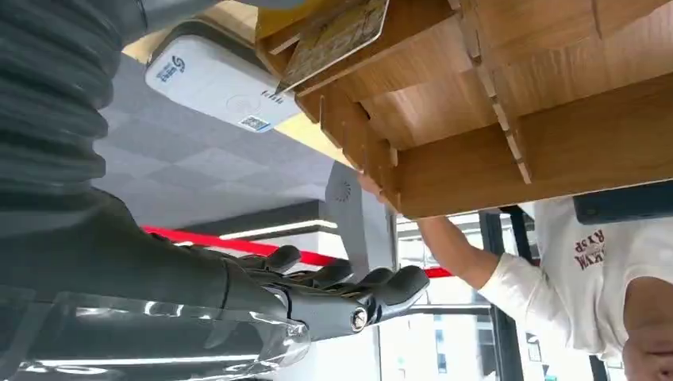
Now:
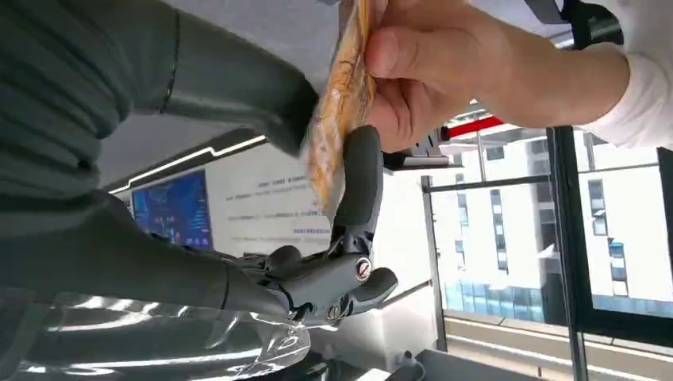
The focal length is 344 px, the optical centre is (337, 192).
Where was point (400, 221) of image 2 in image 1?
[348, 334]
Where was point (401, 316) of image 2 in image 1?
out of view
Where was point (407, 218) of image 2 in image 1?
[355, 332]
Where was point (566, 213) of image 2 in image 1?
[504, 340]
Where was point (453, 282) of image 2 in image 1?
out of view
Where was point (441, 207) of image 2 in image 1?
[388, 321]
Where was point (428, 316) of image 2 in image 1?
out of view
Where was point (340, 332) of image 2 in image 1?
out of view
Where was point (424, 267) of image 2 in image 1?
out of view
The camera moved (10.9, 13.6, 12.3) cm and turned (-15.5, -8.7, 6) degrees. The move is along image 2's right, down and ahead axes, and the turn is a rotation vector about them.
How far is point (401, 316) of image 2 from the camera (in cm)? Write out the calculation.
Match in image 1: out of view, so can't triangulate
Estimated depth ≈ 348.6 cm
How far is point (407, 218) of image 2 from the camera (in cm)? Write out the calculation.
Match in image 1: (355, 332)
Lens distortion: small
Corrected for the turn = (355, 332) rotated by (15.5, 8.7, -6) degrees = (415, 229)
Disparity in y = 229 - 218 = 11 px
Pixels from centre = 229 - 192 = 37 px
Depth = (focal length * move down - pixels from centre * move ahead) / disparity = (344 * 13.6 - 37 * 12.3) / 11 = (4678.4 - 455.1) / 11 = 4223.3 / 11 = 383.9 cm
